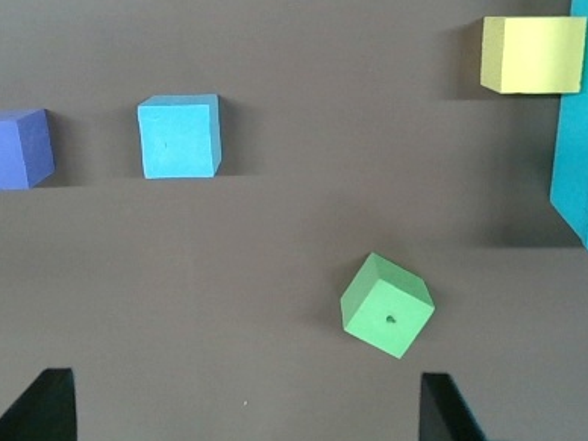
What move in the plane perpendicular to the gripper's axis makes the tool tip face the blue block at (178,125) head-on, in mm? left 79 millimetres / up 61 millimetres
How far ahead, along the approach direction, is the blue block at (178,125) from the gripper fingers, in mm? roughly 329 millimetres
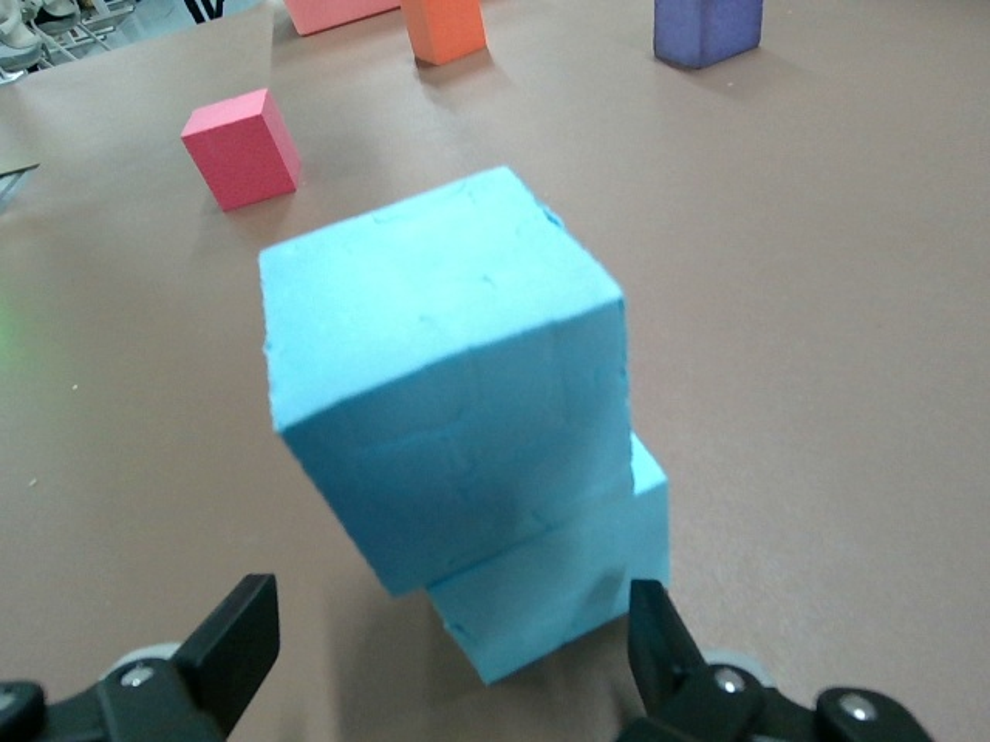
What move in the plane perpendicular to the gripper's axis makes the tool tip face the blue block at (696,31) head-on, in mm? right 158 millimetres / up 276 millimetres
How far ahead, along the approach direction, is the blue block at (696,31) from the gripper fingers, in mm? roughly 302 millimetres
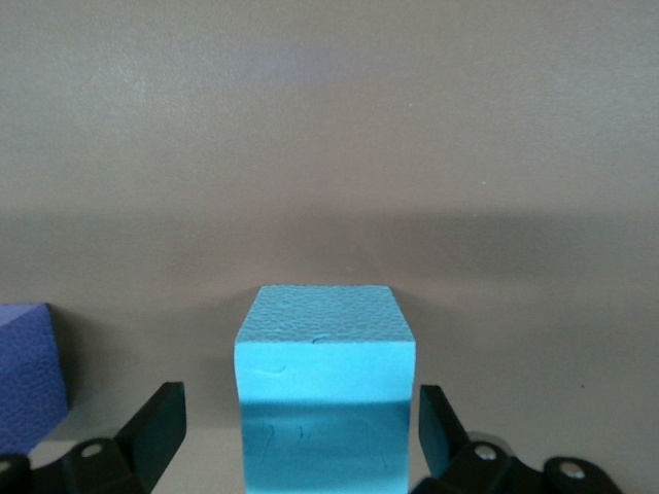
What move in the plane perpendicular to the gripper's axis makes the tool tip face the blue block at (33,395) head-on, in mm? left 123 millimetres / down 8 millimetres
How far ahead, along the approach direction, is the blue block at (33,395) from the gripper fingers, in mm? roughly 13 millimetres
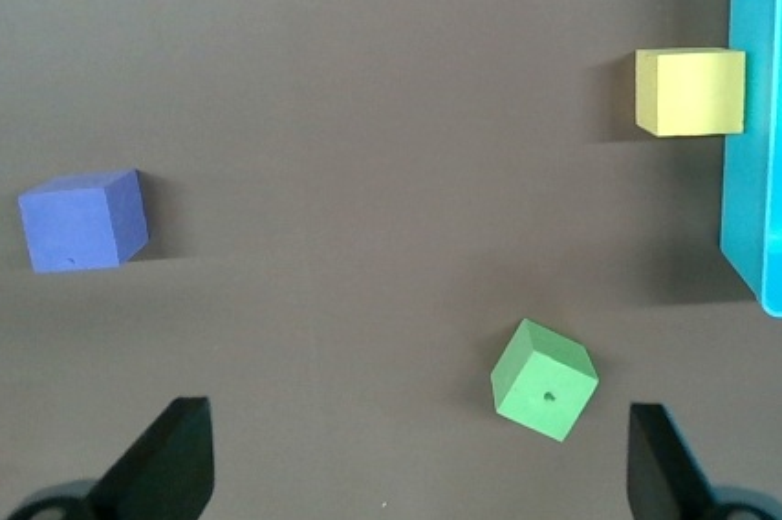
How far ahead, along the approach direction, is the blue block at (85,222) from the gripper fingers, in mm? roughly 343 millimetres
